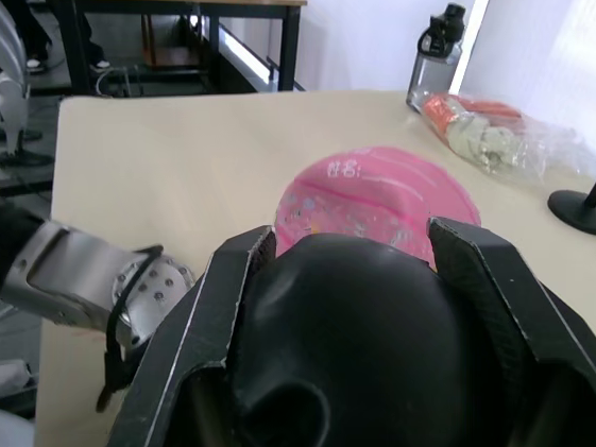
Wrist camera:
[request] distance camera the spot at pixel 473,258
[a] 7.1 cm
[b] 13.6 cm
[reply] [a]
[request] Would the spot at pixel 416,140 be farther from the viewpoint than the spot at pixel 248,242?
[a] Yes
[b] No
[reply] [a]
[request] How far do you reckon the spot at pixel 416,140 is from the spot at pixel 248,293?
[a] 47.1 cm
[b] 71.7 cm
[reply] [b]
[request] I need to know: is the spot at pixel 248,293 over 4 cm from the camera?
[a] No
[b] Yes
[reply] [b]
